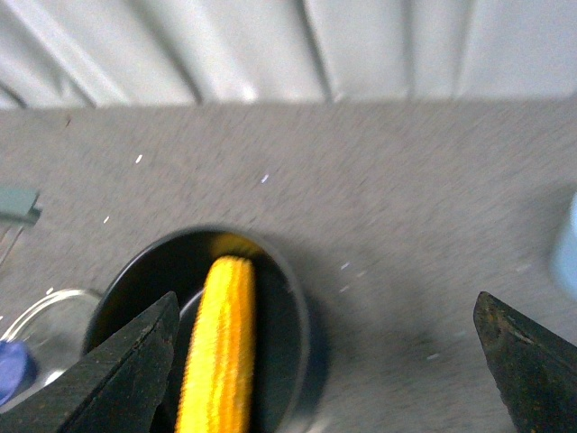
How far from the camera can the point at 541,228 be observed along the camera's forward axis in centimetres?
29.6

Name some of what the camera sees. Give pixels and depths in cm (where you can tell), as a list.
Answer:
- corn (220,351): 27.7 cm
- pot (293,347)

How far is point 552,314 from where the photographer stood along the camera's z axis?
263 mm

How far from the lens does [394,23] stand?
12.25 inches

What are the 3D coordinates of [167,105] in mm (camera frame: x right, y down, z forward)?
(-178, -168, 523)

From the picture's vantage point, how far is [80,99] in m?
0.573

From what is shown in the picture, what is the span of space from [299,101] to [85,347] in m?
0.342

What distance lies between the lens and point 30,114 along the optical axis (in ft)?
2.088

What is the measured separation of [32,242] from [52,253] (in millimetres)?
49

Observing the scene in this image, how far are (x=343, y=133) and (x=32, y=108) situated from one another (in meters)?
0.582

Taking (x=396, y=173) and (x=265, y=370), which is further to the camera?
(x=396, y=173)

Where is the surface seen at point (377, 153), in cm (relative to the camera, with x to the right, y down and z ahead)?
(9.5, -7.2, 38.7)

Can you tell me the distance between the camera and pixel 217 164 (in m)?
0.445

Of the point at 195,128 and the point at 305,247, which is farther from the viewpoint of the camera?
the point at 195,128

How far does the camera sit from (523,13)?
0.281 metres

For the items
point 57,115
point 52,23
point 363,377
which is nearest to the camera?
point 363,377

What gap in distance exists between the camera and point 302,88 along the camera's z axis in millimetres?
417

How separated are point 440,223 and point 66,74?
548 millimetres
